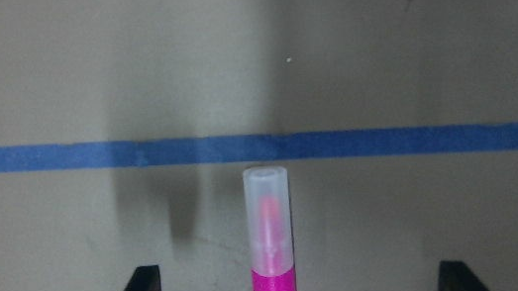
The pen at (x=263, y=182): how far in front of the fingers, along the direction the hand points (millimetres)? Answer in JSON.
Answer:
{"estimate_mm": 5}
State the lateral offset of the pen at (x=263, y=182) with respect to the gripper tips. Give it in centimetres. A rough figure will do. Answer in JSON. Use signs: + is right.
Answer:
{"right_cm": -1}
